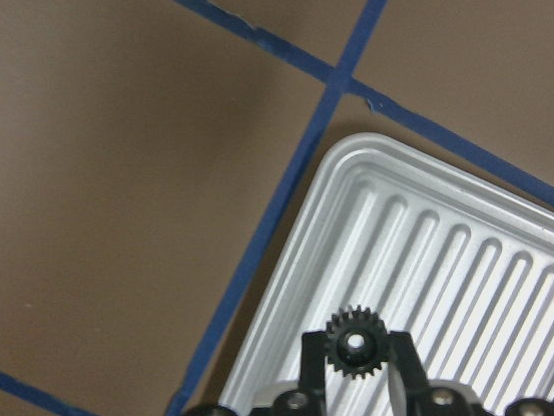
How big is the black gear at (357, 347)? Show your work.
Real span ≈ 2.1 cm
Edges: (355, 308), (359, 374)
Span in pixels = √((359 − 355)² + (374 − 308)²) = 66 px
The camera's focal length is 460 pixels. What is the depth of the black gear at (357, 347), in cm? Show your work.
Depth = focal length × real span ÷ span in pixels = 460 × 2.1 ÷ 66 = 14.6 cm
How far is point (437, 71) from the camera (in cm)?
27.1
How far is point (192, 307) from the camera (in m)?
0.28
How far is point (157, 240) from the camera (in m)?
0.28
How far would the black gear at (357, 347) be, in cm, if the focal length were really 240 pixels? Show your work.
Depth = focal length × real span ÷ span in pixels = 240 × 2.1 ÷ 66 = 7.6 cm
